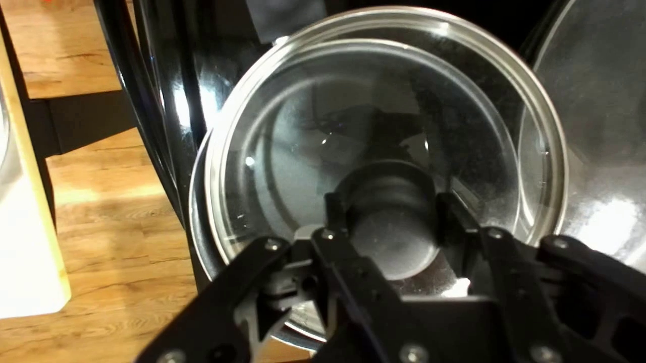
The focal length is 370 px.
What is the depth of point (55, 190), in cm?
118.3
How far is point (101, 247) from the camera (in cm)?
125.0
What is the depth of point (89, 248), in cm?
124.9
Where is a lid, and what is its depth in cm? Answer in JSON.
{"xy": [391, 84], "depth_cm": 20.3}
